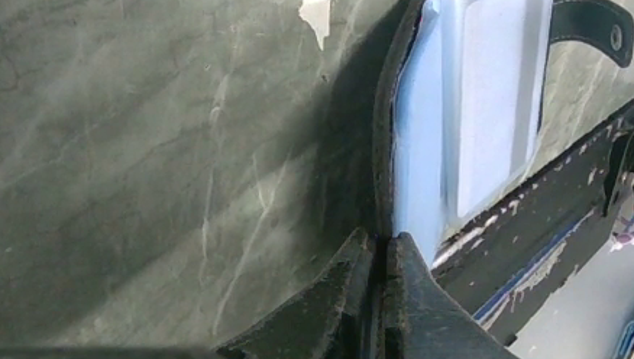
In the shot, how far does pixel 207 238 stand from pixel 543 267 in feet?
0.854

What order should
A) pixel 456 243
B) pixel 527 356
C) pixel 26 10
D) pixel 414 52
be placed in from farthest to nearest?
1. pixel 527 356
2. pixel 456 243
3. pixel 414 52
4. pixel 26 10

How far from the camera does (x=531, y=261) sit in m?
0.350

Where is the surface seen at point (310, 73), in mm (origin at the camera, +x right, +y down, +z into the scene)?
(-1, -28, 163)

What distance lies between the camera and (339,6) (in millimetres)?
161

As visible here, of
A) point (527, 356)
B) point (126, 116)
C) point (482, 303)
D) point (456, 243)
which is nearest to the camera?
point (126, 116)

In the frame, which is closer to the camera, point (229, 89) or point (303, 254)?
point (229, 89)

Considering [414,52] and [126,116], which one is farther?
[414,52]

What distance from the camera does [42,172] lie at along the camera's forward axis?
0.405ft

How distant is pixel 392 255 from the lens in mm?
121

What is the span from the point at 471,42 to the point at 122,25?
0.365 ft

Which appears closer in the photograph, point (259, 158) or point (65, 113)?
point (65, 113)

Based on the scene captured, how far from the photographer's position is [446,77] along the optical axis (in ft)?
0.632

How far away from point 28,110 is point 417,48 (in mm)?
104

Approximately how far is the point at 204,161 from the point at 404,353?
86 millimetres

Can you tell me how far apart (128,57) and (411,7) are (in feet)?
0.281

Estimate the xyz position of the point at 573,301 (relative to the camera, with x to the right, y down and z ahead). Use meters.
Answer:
(0.204, 0.098, 0.475)

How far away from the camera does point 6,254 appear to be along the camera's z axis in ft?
0.410

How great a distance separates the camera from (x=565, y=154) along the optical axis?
33.5 centimetres

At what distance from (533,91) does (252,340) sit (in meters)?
0.188

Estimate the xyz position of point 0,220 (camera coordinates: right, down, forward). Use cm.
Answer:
(-5.6, 0.7, 12.2)

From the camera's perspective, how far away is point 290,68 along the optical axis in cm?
15.8

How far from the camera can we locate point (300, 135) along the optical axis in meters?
0.170
